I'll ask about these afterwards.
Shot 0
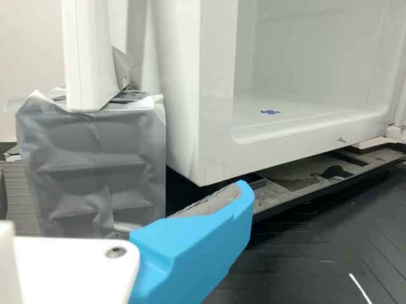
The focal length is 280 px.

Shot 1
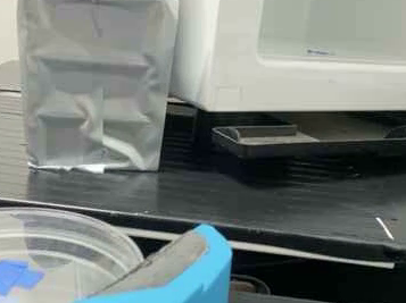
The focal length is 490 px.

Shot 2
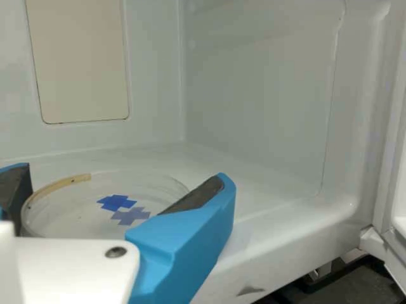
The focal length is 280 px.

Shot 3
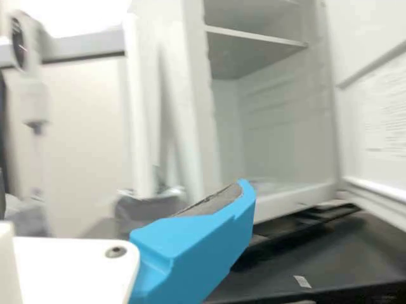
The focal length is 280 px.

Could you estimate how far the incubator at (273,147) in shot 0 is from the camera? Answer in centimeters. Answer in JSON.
{"result_cm": 26.4}
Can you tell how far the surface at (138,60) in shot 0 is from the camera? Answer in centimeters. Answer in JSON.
{"result_cm": 28.7}
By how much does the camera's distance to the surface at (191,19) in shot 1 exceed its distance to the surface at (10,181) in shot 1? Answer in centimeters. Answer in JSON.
{"result_cm": 5.0}
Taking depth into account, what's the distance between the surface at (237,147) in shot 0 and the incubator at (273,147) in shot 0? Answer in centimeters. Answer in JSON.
{"result_cm": 4.6}
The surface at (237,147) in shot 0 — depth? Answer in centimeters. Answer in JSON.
{"result_cm": 23.8}
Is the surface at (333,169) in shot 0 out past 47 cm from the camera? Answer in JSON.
{"result": false}
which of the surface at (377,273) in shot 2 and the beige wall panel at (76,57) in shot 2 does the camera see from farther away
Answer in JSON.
{"result": "beige wall panel at (76,57) in shot 2"}
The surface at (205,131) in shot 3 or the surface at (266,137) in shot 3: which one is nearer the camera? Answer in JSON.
{"result": "surface at (205,131) in shot 3"}
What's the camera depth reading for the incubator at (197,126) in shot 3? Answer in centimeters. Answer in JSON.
{"result_cm": 39.0}
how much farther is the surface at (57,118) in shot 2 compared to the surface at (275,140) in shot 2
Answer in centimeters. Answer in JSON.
{"result_cm": 7.3}
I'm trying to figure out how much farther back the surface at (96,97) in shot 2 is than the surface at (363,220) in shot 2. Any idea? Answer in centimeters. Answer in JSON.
{"result_cm": 13.8}
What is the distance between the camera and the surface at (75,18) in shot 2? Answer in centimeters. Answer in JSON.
{"result_cm": 32.7}
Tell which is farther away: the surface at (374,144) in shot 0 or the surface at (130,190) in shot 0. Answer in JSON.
{"result": "surface at (374,144) in shot 0"}
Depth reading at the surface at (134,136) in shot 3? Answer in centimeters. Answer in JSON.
{"result_cm": 37.2}
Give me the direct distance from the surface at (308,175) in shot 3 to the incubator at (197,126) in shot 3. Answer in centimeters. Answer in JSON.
{"result_cm": 32.1}
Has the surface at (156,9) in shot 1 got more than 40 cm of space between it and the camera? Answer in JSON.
{"result": false}
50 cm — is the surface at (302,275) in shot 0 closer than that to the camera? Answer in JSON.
{"result": true}
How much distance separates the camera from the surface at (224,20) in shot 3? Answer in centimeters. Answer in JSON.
{"result_cm": 56.7}
